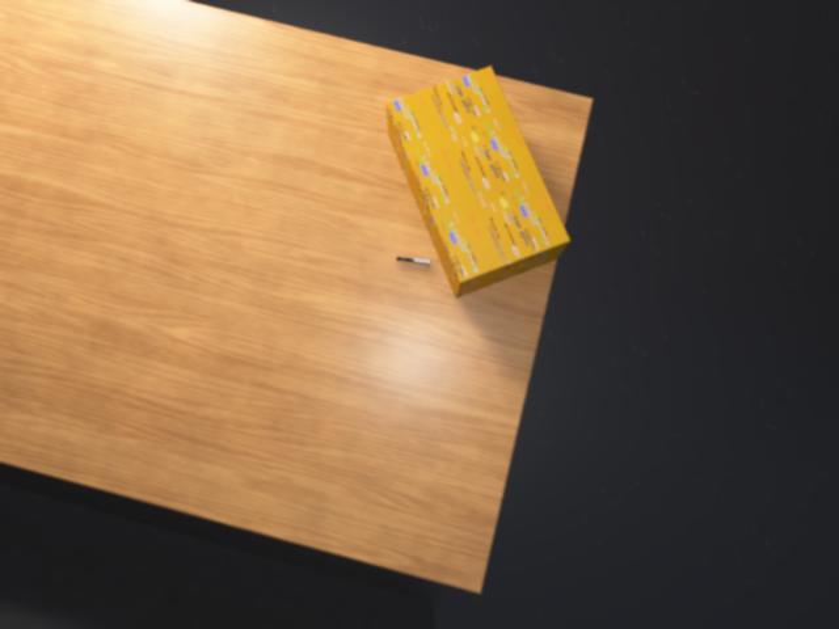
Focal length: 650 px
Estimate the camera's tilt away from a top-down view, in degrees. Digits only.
11

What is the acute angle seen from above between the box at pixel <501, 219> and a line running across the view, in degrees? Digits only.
69

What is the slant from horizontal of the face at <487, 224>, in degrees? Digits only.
0

